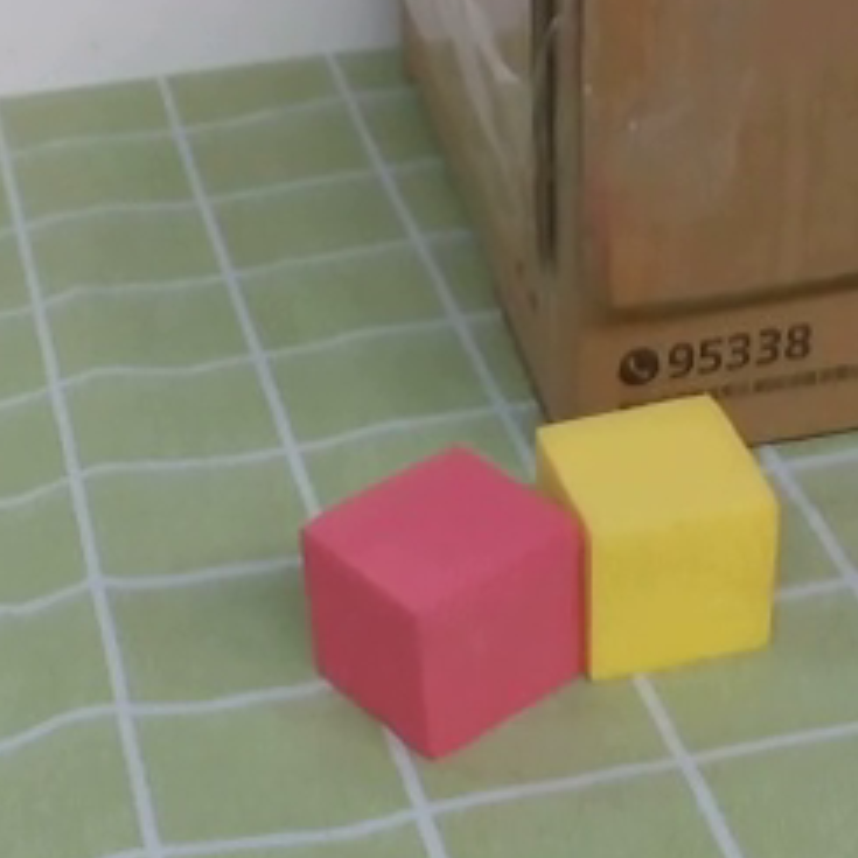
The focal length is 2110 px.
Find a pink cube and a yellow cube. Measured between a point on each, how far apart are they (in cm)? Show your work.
Pink cube: pixel (443, 593), depth ≈ 37.5 cm
Yellow cube: pixel (663, 530), depth ≈ 38.7 cm
Gap across the image ≈ 4.3 cm
Depth gap = 38.7 - 37.5 = 1.2 cm
Distance = sqrt(gap across the image^2 + depth gap^2) = sqrt(4.3^2 + 1.2^2) = 4.5 cm
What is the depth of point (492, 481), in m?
0.40
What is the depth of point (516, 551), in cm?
38.2
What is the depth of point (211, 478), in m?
0.47
